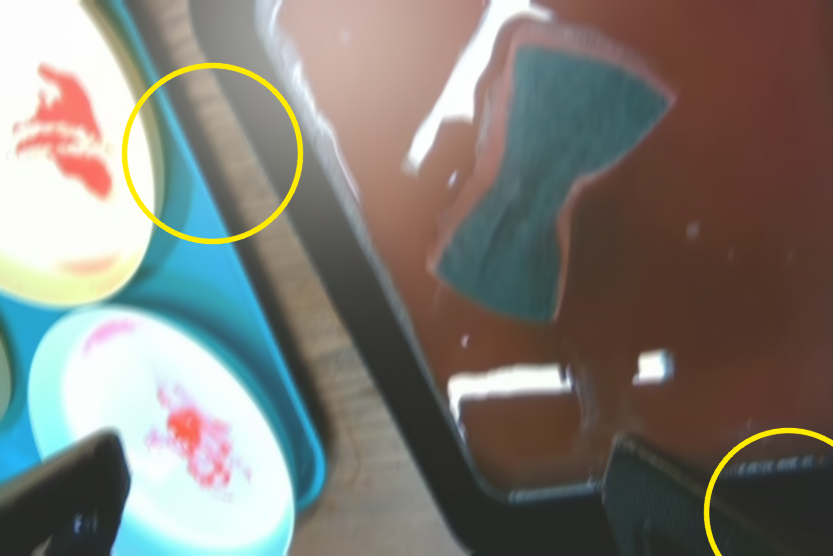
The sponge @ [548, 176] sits 16.2cm from the camera.
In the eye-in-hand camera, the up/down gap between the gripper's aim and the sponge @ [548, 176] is 3.3cm up.
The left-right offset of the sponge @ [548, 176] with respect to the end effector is 5.9cm right.
